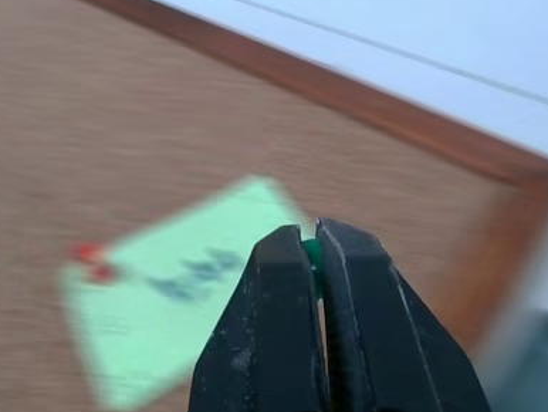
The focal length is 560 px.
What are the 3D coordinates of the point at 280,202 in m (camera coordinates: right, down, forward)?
(0.002, -0.001, 0.187)

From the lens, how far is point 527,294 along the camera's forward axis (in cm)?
17.6

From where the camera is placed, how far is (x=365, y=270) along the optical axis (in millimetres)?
78

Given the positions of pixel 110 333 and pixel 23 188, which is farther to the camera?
pixel 23 188

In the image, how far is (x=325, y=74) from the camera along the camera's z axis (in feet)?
0.738

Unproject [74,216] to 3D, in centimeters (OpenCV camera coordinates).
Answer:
(-6.8, 0.4, 18.8)

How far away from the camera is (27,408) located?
0.150 m

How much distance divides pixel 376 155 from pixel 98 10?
15.6 cm

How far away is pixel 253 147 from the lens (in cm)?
20.3

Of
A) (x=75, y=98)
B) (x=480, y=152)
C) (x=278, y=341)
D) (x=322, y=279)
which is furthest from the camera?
(x=75, y=98)

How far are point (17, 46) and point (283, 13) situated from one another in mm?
130

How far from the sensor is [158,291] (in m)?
0.169

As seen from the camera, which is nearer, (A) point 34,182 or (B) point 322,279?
(B) point 322,279

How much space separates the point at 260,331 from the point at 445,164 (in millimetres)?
142

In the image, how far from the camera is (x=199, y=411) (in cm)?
6.3

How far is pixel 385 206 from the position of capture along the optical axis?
7.22 inches

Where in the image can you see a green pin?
[313,255]
